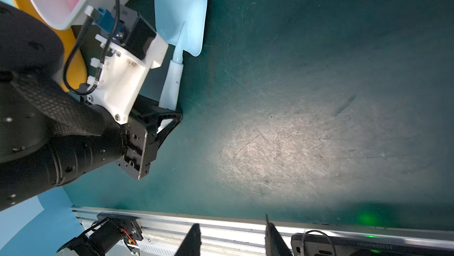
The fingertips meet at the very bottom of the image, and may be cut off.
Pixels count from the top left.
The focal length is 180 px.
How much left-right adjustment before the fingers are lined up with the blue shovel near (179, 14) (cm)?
left 6

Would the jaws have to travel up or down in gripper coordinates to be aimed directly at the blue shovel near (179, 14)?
up

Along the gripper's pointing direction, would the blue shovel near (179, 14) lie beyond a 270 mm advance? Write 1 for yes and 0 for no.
0

